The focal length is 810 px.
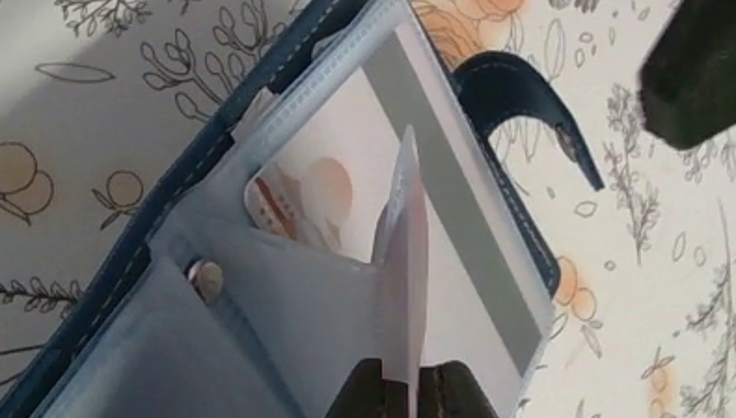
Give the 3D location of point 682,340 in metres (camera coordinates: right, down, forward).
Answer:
(0.096, 0.039, 0.247)

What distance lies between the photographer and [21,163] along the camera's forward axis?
14.1 cm

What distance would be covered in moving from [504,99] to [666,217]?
0.079m

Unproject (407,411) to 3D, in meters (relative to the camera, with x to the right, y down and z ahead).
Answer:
(0.004, 0.020, 0.083)

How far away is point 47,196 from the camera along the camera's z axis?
14.3cm

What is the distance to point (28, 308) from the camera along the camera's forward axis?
0.138m

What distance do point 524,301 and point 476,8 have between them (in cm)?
8.5

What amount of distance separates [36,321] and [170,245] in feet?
0.142

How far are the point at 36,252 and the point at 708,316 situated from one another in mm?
204

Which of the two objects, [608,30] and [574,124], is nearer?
[574,124]

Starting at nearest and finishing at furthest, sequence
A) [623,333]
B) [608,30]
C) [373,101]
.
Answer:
[373,101], [623,333], [608,30]

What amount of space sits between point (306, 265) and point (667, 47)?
60 mm

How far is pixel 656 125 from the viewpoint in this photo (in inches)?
3.54

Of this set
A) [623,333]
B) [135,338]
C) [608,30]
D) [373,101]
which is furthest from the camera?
[608,30]

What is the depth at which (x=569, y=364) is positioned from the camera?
0.703 feet

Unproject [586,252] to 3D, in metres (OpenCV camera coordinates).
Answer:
(0.061, 0.012, 0.226)

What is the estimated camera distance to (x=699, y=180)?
0.269 m

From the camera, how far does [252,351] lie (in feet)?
0.378

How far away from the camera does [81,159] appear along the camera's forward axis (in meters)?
0.147

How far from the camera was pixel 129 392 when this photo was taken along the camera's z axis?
107 millimetres

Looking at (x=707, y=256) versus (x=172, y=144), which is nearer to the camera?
(x=172, y=144)

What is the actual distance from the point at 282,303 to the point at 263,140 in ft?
0.077

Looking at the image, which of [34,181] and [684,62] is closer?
[684,62]
